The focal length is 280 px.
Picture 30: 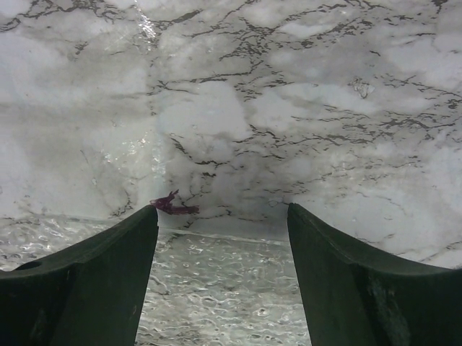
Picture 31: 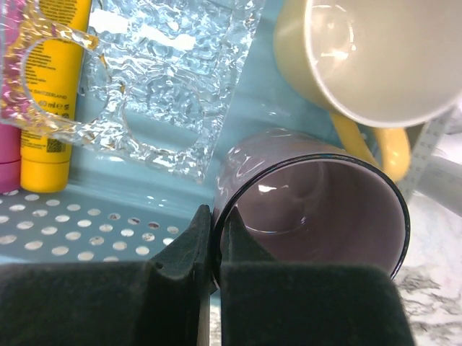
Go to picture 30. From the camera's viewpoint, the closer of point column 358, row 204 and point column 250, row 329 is point column 358, row 204.
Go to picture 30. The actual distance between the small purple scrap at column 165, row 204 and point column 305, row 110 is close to 8.8 centimetres.
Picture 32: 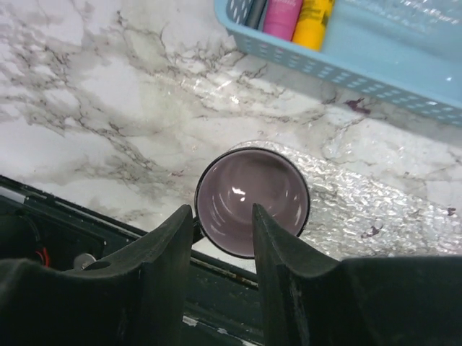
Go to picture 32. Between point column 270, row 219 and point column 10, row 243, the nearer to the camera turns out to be point column 270, row 219.
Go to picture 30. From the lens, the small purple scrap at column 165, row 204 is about 15.6 centimetres away.
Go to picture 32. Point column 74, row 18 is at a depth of 30.7 centimetres.
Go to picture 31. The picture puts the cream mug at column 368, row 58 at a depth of 18.3 centimetres.
